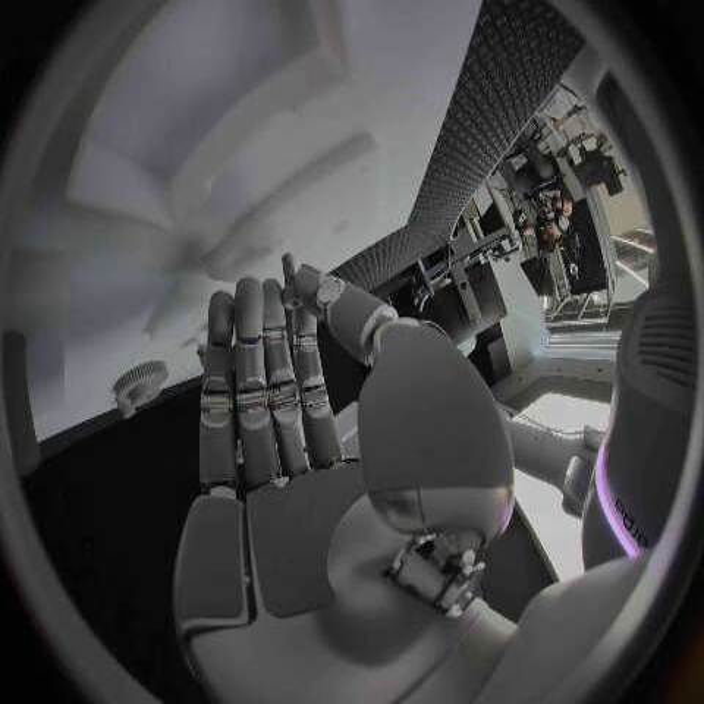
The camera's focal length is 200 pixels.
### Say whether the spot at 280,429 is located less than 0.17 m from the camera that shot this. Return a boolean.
true

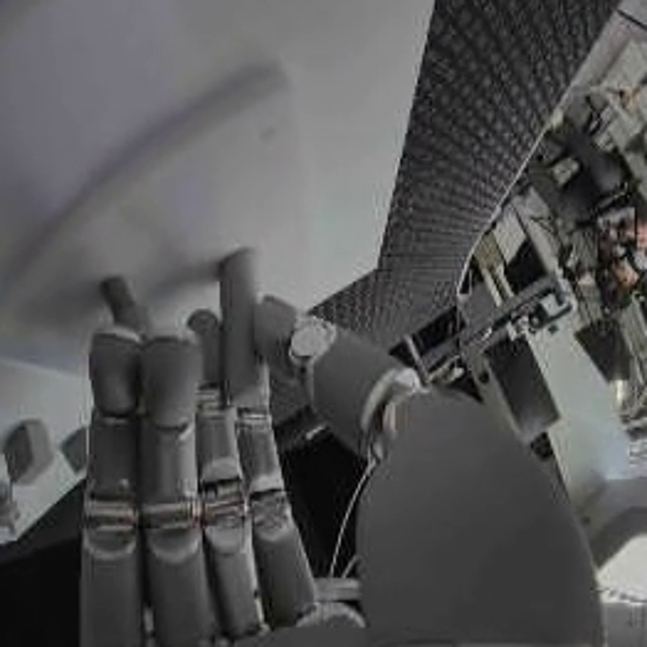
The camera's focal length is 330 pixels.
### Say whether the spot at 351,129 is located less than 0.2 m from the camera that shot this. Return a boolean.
true

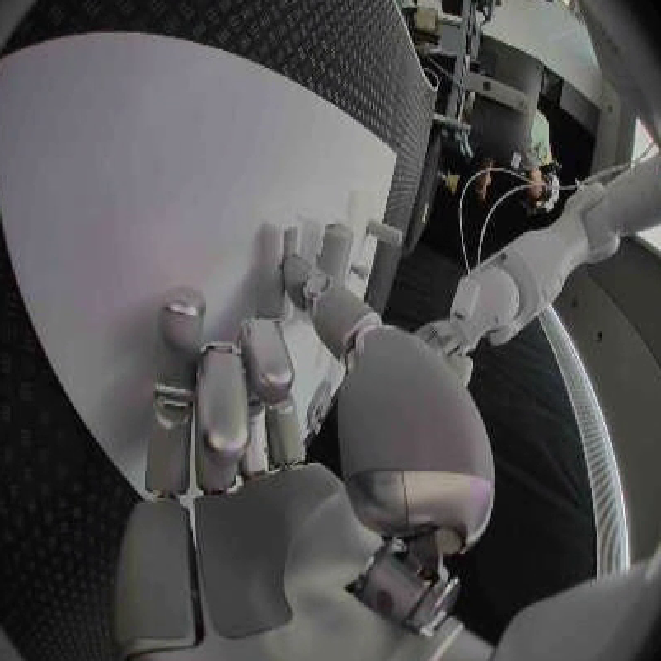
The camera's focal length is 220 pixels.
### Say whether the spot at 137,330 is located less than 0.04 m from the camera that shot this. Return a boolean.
false

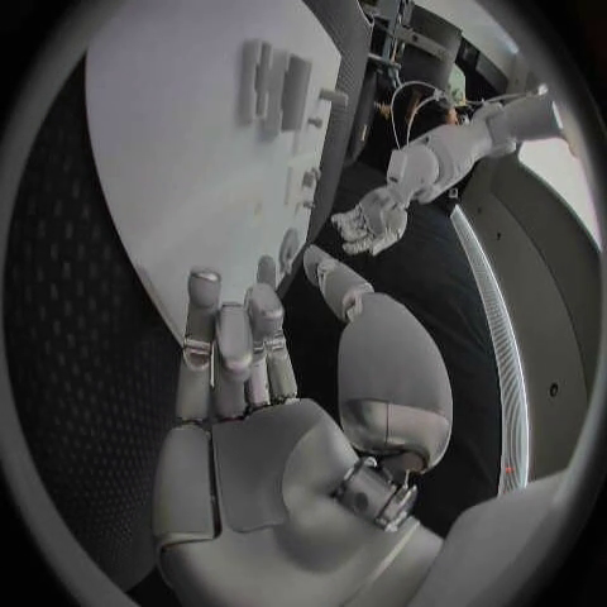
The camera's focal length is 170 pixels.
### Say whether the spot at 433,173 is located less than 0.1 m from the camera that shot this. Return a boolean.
false

